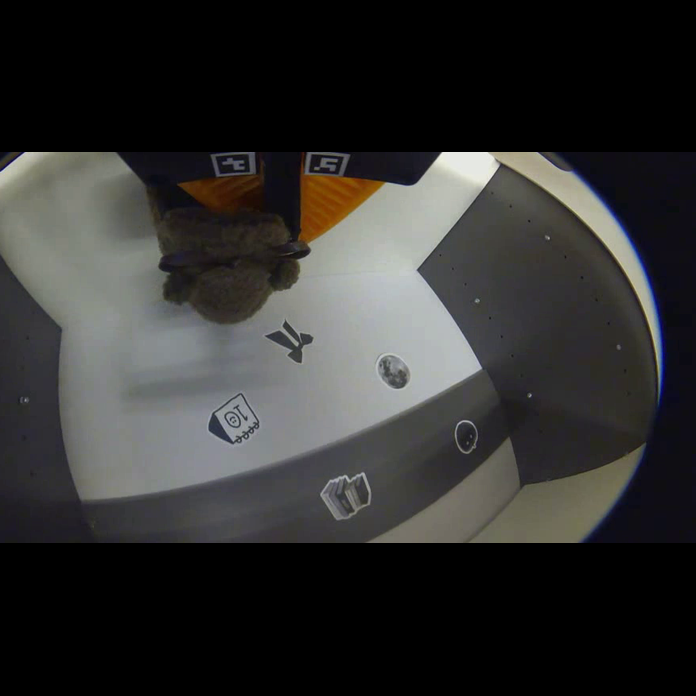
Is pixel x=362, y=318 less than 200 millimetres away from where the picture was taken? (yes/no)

No.

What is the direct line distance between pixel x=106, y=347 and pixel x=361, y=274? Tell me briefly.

Close to 317 millimetres.

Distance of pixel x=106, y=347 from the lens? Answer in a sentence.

That's 157 millimetres.

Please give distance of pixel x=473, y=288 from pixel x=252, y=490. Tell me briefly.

Roughly 371 millimetres.

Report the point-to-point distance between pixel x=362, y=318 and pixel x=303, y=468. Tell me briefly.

190 millimetres

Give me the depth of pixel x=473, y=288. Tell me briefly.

Somewhere near 317 millimetres.

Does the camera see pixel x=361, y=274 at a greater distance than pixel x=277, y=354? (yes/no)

Yes.

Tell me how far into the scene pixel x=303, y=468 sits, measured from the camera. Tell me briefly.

Approximately 192 millimetres.

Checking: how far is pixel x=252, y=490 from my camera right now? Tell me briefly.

About 166 millimetres.

